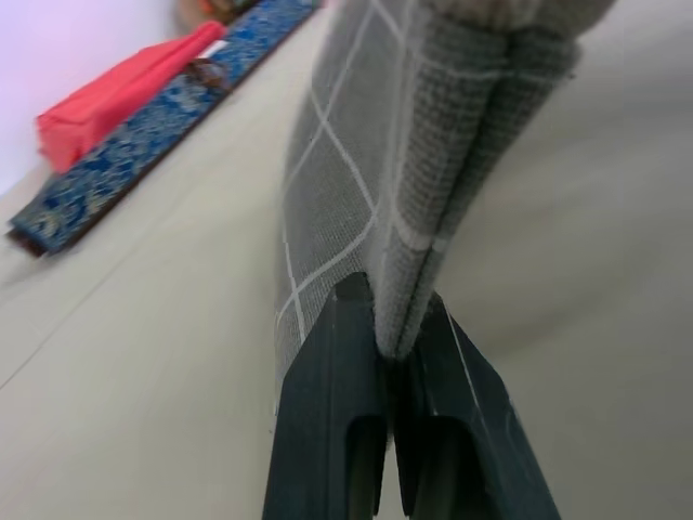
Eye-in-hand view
Report the depth difference of the spot at pixel (192, 101) with respect to the folded grey fabric located at (358, 174). Tell me briefly.
Close to 26.3 cm.

Relative to the camera, is the spot at pixel (138, 264) nearer than the spot at pixel (338, 337)? Answer yes or no.
No

How far away from the viewer does the spot at pixel (144, 183) sit? Answer in a sentence.
It's roughly 34.1 cm from the lens.

what is the distance from camera to the spot at pixel (633, 28) minus the distance to the spot at pixel (363, 351)
Tell me briefly.
12.0 cm more distance.

